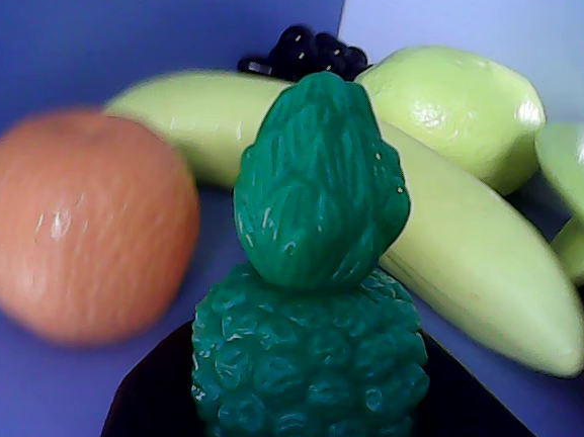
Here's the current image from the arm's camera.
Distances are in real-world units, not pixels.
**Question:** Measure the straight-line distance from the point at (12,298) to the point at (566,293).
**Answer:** 0.12 m

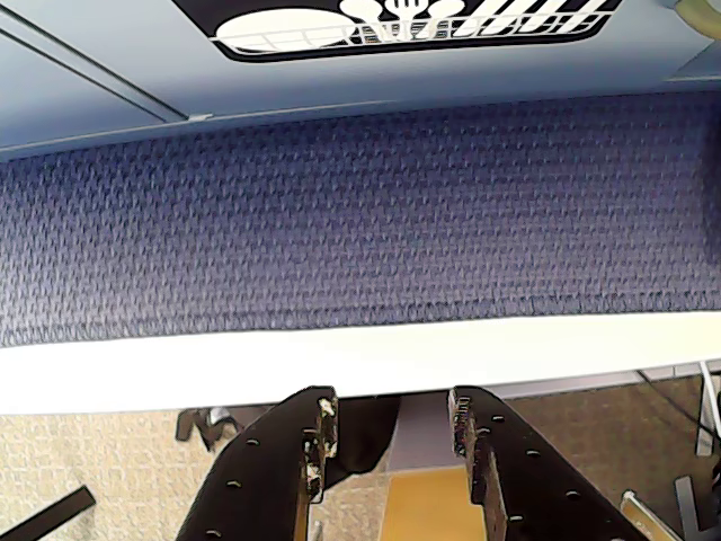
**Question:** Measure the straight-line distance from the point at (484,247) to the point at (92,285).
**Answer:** 0.17 m

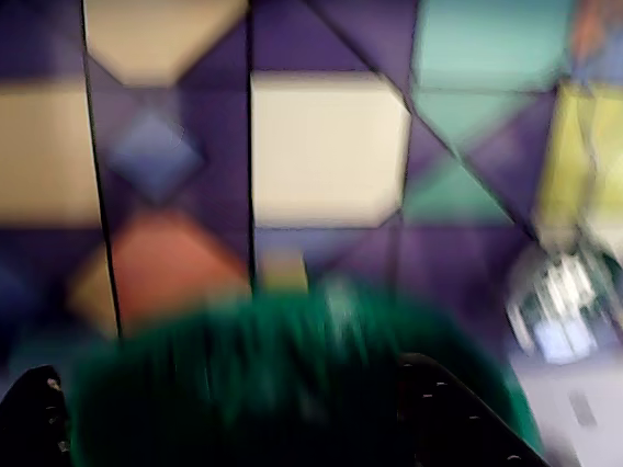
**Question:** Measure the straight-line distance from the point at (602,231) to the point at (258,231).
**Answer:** 0.12 m

